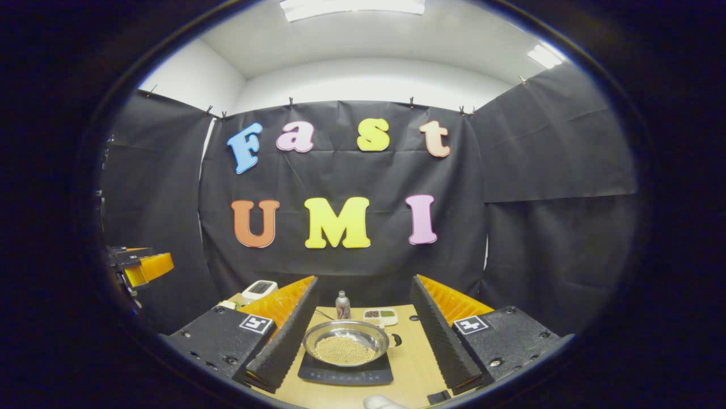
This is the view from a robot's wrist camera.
| measured depth of the bottle at 342,305 | 69 cm |
| the toaster at 257,290 z-depth | 69 cm |
| distance from camera to the spot at pixel 306,195 | 103 cm |
| nearest to cam (the spot at pixel 350,118|the white tray at 381,316) | the white tray at 381,316 |
| depth reading for the pot at 346,343 | 49 cm |
| the spot at pixel 305,163 distance from viewpoint | 105 cm |
